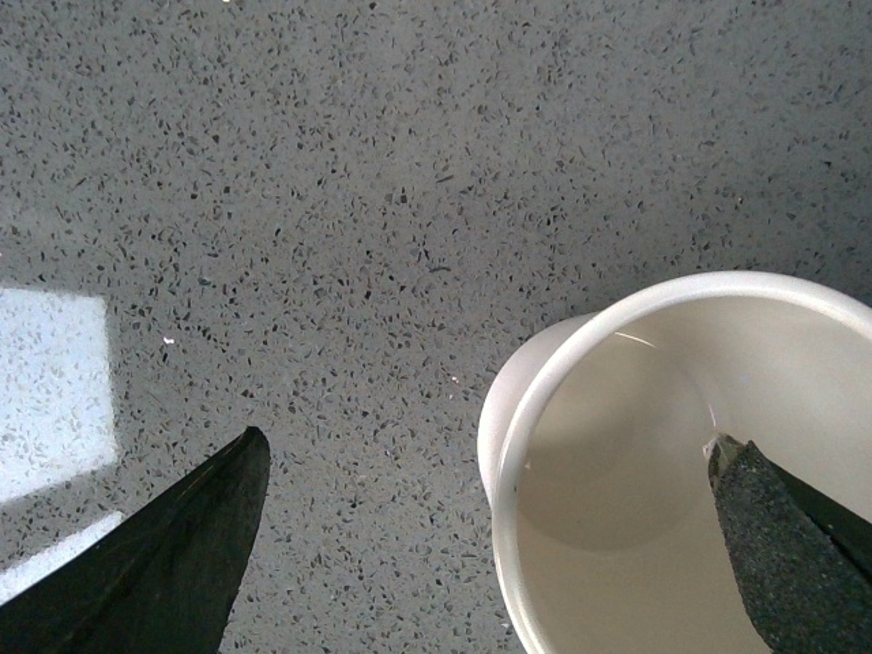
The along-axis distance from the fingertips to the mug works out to 65 mm.
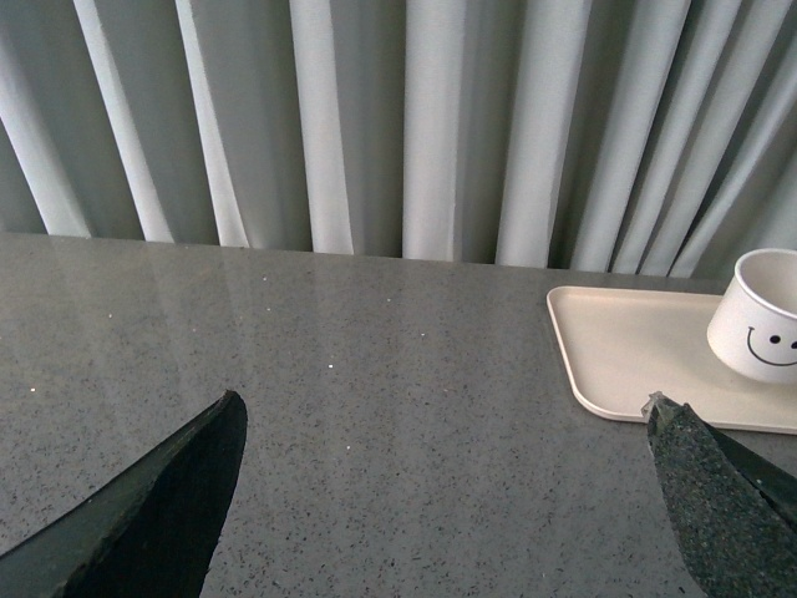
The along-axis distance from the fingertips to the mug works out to 260 mm.
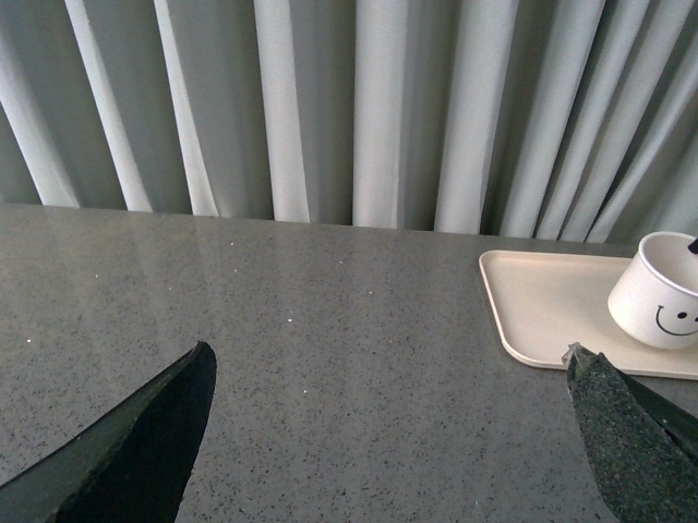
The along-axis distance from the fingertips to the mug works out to 258 mm.
